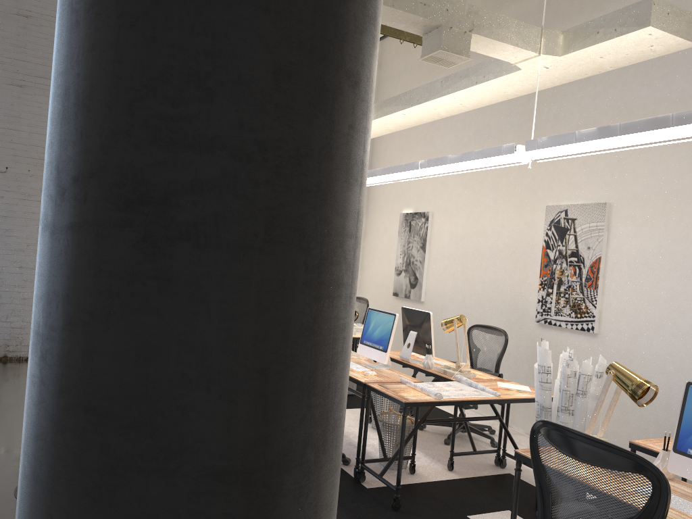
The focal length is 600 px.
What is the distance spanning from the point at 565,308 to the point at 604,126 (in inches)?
102

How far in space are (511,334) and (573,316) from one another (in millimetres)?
905

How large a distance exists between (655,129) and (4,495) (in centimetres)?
430

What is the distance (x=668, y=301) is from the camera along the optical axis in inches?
191

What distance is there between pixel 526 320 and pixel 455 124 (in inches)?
109

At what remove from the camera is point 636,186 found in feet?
17.0

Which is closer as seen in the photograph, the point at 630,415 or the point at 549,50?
the point at 549,50

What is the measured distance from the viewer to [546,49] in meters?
4.03

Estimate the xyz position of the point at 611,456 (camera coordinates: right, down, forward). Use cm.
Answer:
(88, 62, 199)

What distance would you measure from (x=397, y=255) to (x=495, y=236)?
2.00m

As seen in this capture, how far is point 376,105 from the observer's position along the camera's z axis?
6287 mm

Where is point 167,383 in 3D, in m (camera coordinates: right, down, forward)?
(-0.23, 0.15, 0.79)

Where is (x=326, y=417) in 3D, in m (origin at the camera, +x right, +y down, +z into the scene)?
(-0.03, 0.23, 0.92)

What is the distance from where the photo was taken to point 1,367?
274 inches

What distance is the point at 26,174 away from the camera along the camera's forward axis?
290 inches

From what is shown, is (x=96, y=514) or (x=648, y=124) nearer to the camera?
(x=96, y=514)

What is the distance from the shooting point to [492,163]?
446 centimetres

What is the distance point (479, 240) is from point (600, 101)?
2.04m

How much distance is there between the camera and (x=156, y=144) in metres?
0.78

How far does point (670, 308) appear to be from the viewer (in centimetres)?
482

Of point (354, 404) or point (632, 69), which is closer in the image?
point (632, 69)

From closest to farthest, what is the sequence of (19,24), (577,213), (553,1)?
1. (577,213)
2. (553,1)
3. (19,24)

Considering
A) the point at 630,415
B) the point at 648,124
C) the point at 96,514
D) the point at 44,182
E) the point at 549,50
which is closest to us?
the point at 96,514
